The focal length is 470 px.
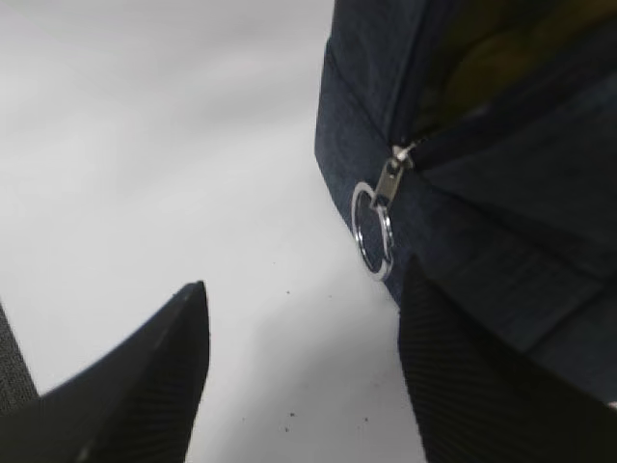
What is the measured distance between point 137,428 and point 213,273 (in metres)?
0.13

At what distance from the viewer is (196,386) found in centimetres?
10.6

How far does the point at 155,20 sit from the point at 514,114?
262 mm

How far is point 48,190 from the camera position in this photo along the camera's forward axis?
22.2cm

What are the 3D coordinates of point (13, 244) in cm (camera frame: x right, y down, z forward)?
(-12.9, 1.3, 20.8)

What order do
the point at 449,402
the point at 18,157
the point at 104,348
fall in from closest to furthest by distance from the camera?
the point at 449,402
the point at 104,348
the point at 18,157

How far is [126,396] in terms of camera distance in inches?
2.80

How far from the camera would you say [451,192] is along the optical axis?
111 millimetres

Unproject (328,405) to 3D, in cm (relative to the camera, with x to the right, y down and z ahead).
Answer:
(0.6, 7.0, 17.3)

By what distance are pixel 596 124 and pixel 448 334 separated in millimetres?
45

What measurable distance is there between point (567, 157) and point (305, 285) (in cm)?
13.6

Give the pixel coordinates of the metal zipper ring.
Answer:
(373, 232)

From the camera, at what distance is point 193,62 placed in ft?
0.87

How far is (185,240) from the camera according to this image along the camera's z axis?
0.21 metres

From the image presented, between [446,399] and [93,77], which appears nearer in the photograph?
[446,399]

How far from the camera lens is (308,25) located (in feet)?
0.91

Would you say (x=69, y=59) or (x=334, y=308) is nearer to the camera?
(x=334, y=308)

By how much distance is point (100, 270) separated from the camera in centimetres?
20.1
